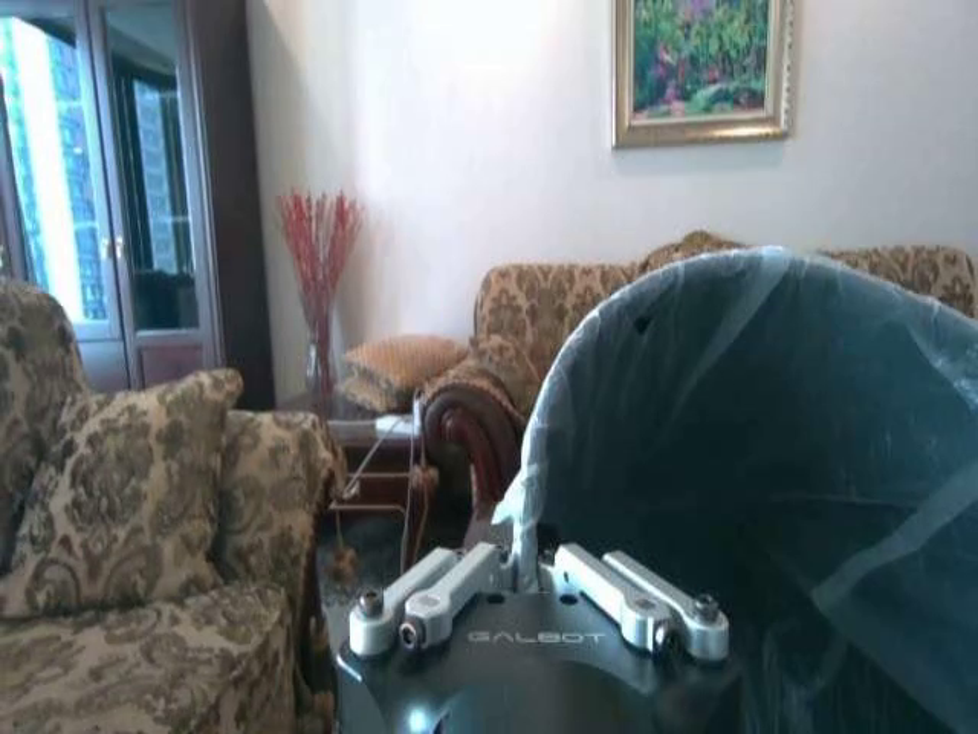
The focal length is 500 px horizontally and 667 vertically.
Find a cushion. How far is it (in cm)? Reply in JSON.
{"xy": [116, 526], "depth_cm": 101.2}
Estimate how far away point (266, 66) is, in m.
2.550
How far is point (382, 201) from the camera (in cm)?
255.4
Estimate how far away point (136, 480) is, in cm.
104.1
